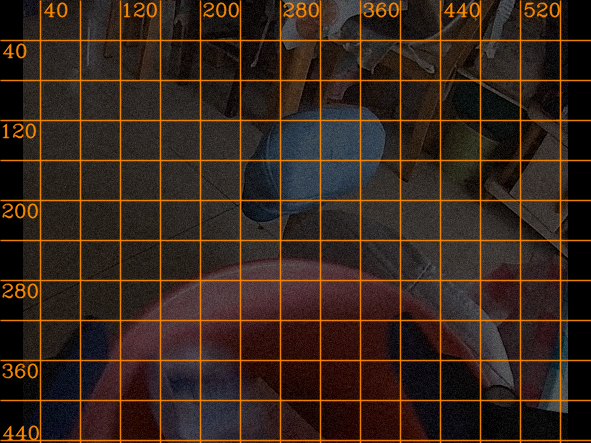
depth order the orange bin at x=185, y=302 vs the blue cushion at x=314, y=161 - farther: The blue cushion.
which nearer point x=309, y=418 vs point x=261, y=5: Point x=309, y=418.
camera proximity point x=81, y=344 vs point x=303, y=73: Point x=81, y=344.
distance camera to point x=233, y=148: 1.208 m.
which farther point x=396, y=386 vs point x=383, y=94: Point x=383, y=94.
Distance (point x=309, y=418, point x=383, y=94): 1.725 m.
